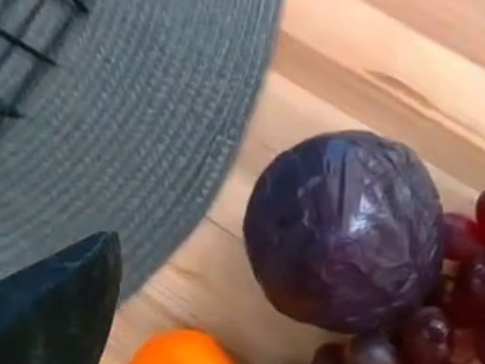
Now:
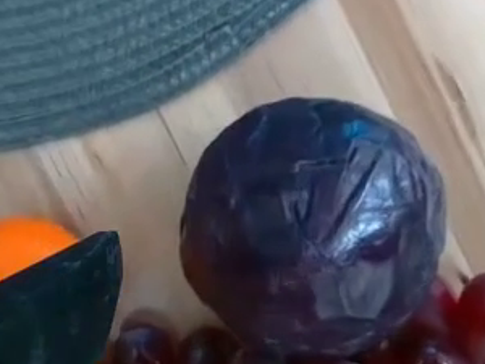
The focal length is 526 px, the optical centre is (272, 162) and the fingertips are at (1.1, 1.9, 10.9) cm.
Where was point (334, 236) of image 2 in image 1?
[342, 221]
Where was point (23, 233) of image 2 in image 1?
[158, 347]
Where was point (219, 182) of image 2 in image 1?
[258, 231]
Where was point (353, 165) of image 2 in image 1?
[331, 172]
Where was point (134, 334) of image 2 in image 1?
out of view
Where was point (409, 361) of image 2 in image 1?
[468, 285]
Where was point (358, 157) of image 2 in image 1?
[332, 165]
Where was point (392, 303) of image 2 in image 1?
[414, 245]
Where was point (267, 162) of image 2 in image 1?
[279, 201]
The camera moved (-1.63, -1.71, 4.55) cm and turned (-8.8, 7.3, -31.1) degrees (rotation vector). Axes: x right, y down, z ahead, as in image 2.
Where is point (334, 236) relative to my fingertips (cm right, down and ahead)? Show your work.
Same point in image 1: (342, 221)
Lens distortion: small
Without the rotation = (342, 221) rotated by (8.8, -7.3, 31.1) degrees = (259, 153)
Disparity in y = 153 - 236 = -83 px
Pixels from centre = 153 - 162 = -9 px
Depth = (focal length · move down - pixels from centre · move ahead) / disparity = (526 · (-1.71) - (-9) · 4.55) / (-83) = (-899.46 - (-40.95)) / (-83) = -858.51 / (-83) = 10.3 cm
Right of the camera = (x - centre x) · depth / focal length = (334 - 272) · 10.3 / 526 = 1.2 cm
Down from the camera = (y - centre y) · depth / focal length = (236 - 162) · 10.3 / 526 = 1.4 cm
From the fingertips = (right, down, depth) - fingertips = (1.2, 1.4, 10.3) - (1.1, 1.9, 10.9) = (0.1, -0.5, -0.6) cm
Between the fingers? yes
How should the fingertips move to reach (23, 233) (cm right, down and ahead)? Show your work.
Same point in image 1: (158, 347)
Lens distortion: small
Without the rotation = (158, 347) rotated by (8.8, -7.3, 31.1) degrees = (33, 167)
Disparity in y = 167 - 233 = -66 px
Pixels from centre = 167 - 162 = 5 px
Depth = (focal length · move down - pixels from centre · move ahead) / disparity = (526 · (-1.71) - 5 · 4.55) / (-66) = (-899.46 - 22.75) / (-66) = -922.21 / (-66) = 14.0 cm
Right of the camera = (x - centre x) · depth / focal length = (23 - 272) · 14.0 / 526 = -6.6 cm
Down from the camera = (y - centre y) · depth / focal length = (233 - 162) · 14.0 / 526 = 1.9 cm
From the fingertips = (right, down, depth) - fingertips = (-6.6, 1.9, 14.0) - (1.1, 1.9, 10.9) = (-7.7, 0.0, 3.1) cm
Between the fingers? no
